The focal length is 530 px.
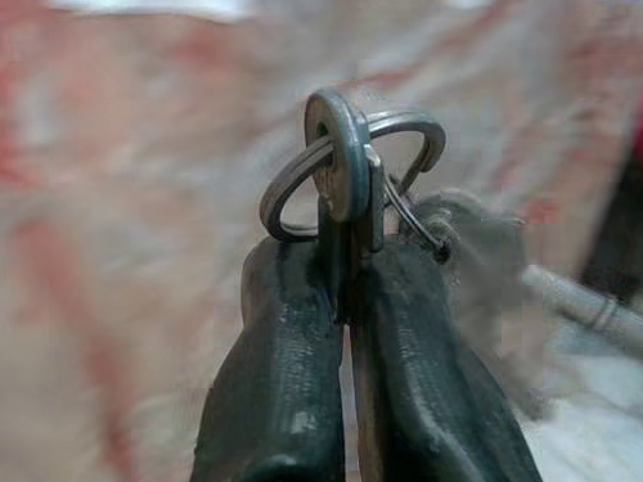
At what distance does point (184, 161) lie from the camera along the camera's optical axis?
13.23 inches

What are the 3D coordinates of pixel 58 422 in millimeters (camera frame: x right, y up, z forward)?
(-191, -131, 366)

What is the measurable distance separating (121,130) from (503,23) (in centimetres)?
34.7

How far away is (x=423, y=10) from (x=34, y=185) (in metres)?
0.306

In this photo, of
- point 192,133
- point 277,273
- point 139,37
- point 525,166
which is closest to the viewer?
point 277,273

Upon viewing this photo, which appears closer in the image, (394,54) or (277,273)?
(277,273)

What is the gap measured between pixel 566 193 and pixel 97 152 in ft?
2.103

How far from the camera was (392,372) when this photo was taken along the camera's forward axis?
0.063 meters

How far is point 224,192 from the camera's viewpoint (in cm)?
36.6

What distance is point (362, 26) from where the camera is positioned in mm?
375

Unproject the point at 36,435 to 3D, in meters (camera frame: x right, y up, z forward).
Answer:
(-0.204, -0.139, 0.359)

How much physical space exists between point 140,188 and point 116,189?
0.050 feet

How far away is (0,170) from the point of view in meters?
0.272

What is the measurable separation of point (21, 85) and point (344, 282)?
25.2cm

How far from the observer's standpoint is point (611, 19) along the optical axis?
0.571 m

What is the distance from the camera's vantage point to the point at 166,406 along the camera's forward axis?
423mm

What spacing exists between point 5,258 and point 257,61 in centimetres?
19.6

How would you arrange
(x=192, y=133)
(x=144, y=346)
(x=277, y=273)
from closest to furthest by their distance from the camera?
(x=277, y=273), (x=192, y=133), (x=144, y=346)

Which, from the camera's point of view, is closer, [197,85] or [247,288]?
[247,288]

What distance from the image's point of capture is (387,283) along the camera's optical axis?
0.079m

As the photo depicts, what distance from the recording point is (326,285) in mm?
85

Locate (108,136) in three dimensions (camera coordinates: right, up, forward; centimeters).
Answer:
(-12.5, 6.1, 29.9)

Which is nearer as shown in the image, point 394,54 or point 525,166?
point 394,54
